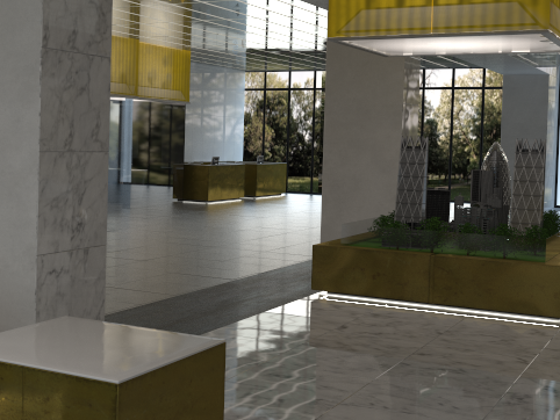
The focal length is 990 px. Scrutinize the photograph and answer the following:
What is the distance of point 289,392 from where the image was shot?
1048 centimetres

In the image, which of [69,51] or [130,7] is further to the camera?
[130,7]

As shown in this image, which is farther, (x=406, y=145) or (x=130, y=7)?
(x=130, y=7)

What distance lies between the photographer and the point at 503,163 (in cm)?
2025

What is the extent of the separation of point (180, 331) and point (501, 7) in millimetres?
6696

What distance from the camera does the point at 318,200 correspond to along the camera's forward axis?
1772 inches

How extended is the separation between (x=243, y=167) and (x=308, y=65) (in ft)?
20.9

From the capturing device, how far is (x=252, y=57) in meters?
41.7

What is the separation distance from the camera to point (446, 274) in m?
16.4

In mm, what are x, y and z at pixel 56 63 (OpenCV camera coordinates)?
(-2104, -1425, 9445)

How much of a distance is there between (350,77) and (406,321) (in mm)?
8479

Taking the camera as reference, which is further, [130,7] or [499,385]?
[130,7]

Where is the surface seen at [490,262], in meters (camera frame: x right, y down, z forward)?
(2.94, 0.76, 16.22)

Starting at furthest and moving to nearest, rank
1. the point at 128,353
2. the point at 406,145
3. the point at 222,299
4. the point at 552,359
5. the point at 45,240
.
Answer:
the point at 406,145, the point at 222,299, the point at 552,359, the point at 45,240, the point at 128,353

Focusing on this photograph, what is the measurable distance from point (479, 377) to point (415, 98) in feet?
39.2

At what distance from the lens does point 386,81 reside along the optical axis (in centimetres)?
2224

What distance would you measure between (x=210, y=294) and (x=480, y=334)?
4.13 m

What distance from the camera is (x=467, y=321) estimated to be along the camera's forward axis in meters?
15.6

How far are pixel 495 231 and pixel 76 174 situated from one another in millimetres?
8918

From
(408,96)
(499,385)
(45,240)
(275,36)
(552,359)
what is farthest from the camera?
(275,36)

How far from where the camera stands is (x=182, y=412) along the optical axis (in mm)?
6419

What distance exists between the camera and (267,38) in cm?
3406

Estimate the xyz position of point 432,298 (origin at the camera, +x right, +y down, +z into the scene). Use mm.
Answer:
(2186, 1338, 16537)
